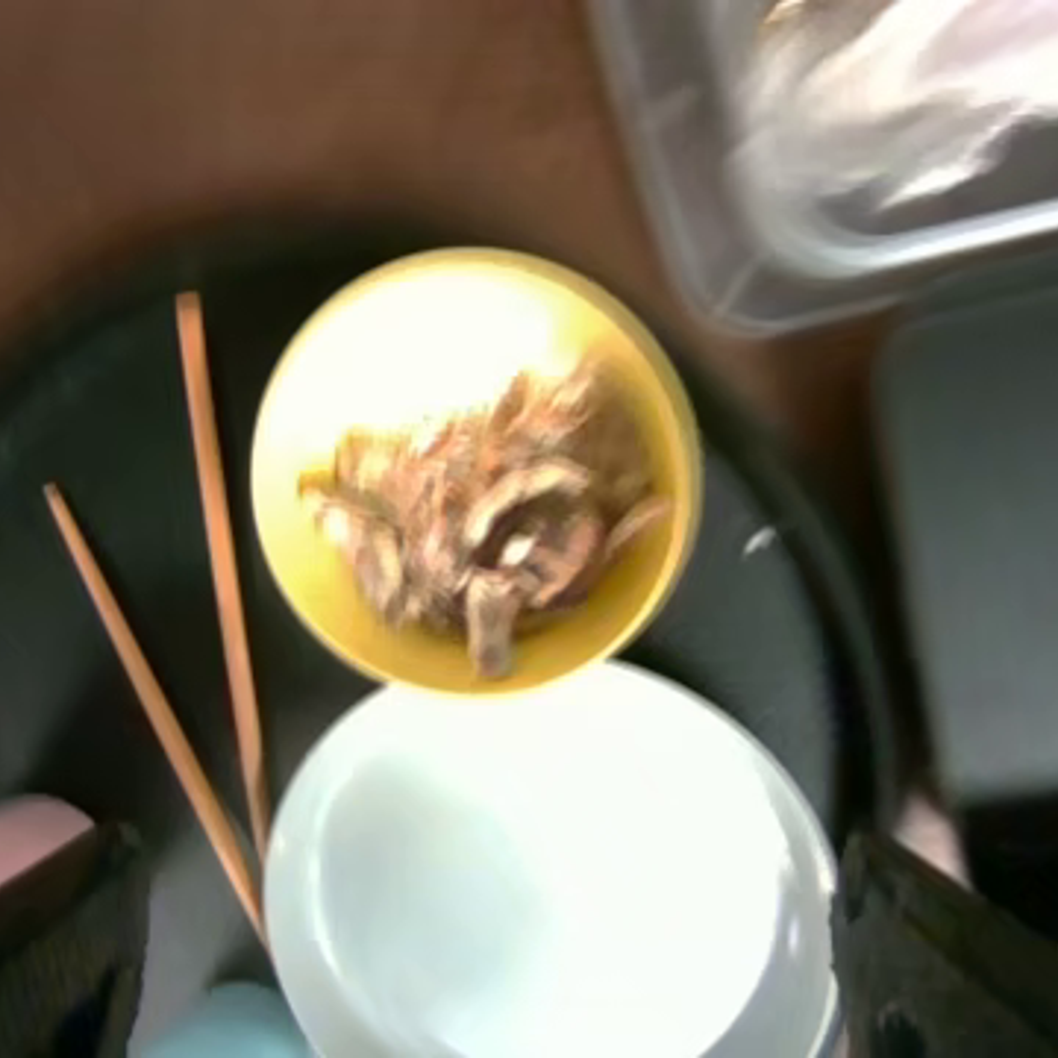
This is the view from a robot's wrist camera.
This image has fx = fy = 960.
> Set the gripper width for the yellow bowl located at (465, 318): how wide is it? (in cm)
around 12 cm
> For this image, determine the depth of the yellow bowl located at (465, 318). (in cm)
around 26 cm
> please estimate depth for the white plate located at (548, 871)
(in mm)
around 319 mm
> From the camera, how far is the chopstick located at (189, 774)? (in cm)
around 33 cm
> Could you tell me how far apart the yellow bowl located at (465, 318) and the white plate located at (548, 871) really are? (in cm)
around 18 cm
